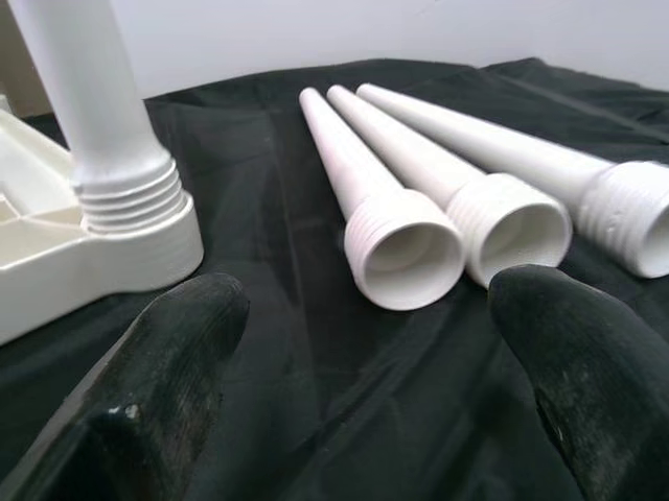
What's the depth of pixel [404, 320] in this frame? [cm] 18.8
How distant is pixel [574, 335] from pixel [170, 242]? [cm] 18.7
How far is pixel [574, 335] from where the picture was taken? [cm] 7.0
